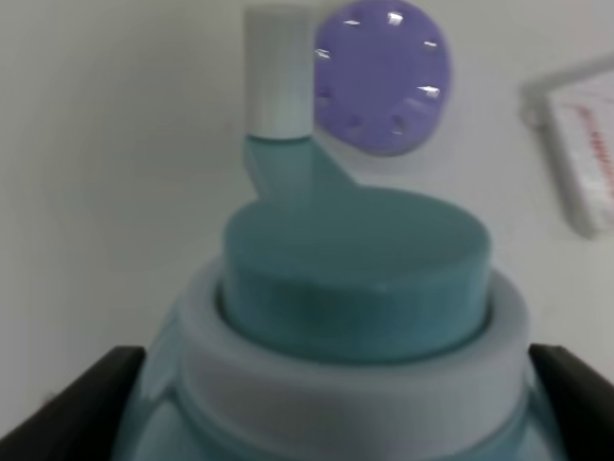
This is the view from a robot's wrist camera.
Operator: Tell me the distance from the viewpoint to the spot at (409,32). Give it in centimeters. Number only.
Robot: 31.0
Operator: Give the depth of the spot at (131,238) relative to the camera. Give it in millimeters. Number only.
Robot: 396
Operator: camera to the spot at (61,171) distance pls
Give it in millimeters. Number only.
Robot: 410
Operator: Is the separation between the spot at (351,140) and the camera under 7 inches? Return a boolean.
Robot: false
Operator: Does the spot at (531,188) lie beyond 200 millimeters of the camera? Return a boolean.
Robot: true
